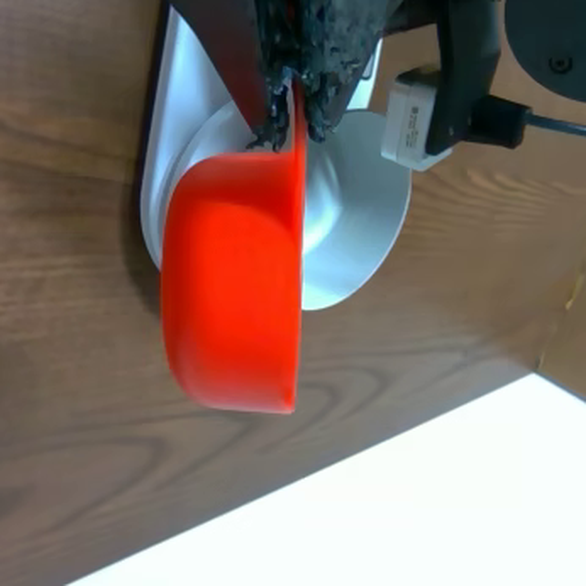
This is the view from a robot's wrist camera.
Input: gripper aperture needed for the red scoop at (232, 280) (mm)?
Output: 25
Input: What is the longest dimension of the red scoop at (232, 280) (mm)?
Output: 47
